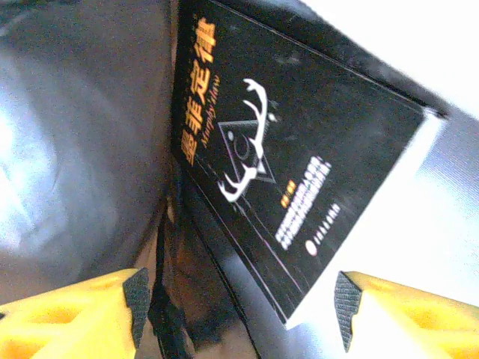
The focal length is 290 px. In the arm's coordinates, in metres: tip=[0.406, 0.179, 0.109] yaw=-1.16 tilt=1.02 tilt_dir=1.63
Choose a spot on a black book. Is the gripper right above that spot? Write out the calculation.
Black book: pixel (299, 186)
Spot straight below the gripper: (388, 235)
Offset right in the picture ~ -0.040 m
Offset up in the picture ~ 0.018 m
Picture right, in the arm's axes = (cos(yaw), sin(yaw)) = (cos(-1.16), sin(-1.16)) = (0.399, -0.917)
Picture up, in the arm's axes = (-sin(yaw), cos(yaw)) = (0.917, 0.399)
Move = offset right * picture right + offset up * picture up = -0.040 * (0.399, -0.917) + 0.018 * (0.917, 0.399) = (0.001, 0.044) m
Goal = tip + move = (0.406, 0.179) + (0.001, 0.044) = (0.407, 0.223) m
Length of the move = sqrt(0.001**2 + 0.044**2) = 0.044 m
Lined up (within 0.02 m)? 0.044 >= 0.02, so no
